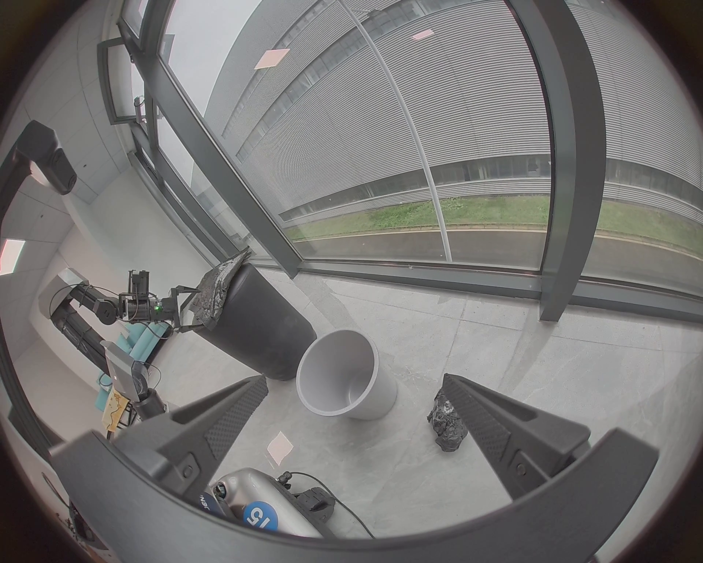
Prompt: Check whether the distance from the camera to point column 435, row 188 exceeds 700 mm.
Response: no

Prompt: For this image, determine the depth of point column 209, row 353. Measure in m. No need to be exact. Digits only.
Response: 1.32

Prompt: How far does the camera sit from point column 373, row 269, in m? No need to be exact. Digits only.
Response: 0.94

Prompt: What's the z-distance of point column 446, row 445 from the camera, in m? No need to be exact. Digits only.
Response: 0.32

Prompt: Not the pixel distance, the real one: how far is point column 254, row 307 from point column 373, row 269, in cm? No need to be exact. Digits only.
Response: 58

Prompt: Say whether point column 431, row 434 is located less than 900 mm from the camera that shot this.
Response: yes

